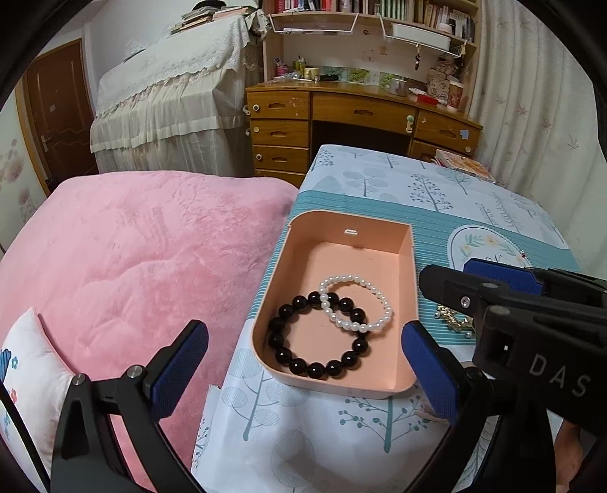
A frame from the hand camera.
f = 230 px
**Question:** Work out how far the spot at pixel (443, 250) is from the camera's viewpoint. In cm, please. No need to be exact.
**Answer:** 28 cm

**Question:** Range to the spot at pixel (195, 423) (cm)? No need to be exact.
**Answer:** 26 cm

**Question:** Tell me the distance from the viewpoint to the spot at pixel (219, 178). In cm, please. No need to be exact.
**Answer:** 68 cm

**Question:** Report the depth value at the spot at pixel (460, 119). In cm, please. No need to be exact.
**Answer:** 76 cm

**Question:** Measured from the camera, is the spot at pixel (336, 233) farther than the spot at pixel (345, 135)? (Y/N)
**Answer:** N

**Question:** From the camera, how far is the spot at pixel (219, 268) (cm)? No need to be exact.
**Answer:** 44 cm

